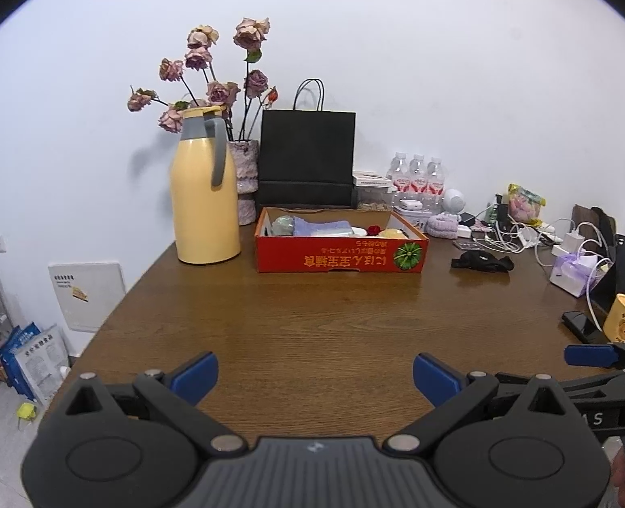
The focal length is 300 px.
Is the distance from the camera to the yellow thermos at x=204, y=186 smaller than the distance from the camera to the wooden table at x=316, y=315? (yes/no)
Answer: No
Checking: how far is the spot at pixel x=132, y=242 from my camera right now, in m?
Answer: ~0.920 m
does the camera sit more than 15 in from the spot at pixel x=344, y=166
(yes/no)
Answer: Yes
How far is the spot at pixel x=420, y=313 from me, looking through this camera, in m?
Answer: ~0.430 m
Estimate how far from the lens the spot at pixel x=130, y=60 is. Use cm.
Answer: ~69.3 cm
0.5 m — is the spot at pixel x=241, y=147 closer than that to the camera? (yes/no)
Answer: No
